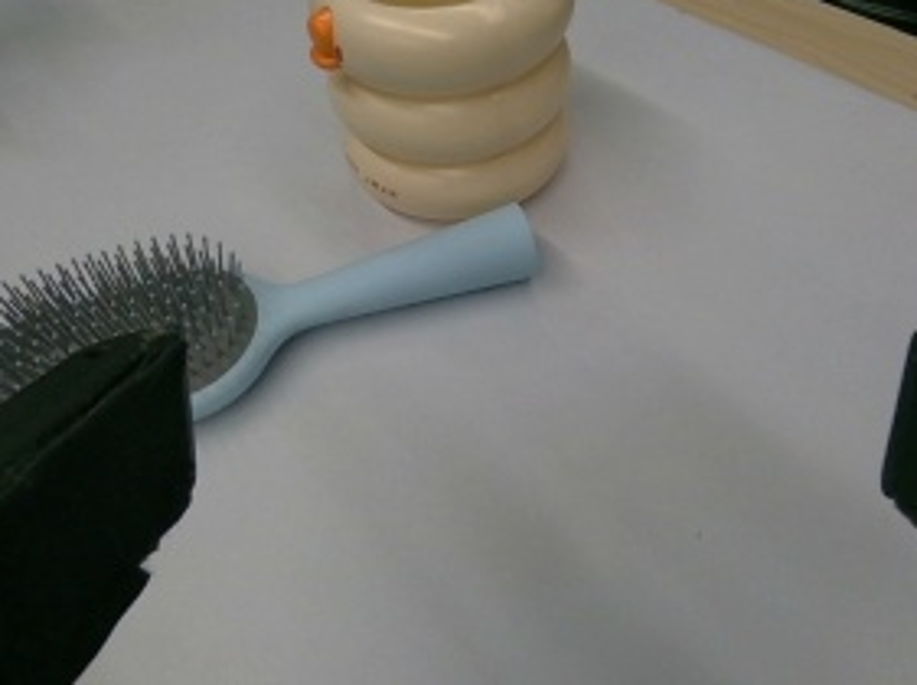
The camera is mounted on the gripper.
<question>Suppose the handle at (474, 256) stays put and the hairbrush gets nudged away from it. Seen from the camera, does the hairbrush slide right or left?</question>
<answer>left</answer>
<question>Which way, leftward or rightward in the camera's view, must the hairbrush be slid to knock into the handle?</question>
<answer>rightward</answer>
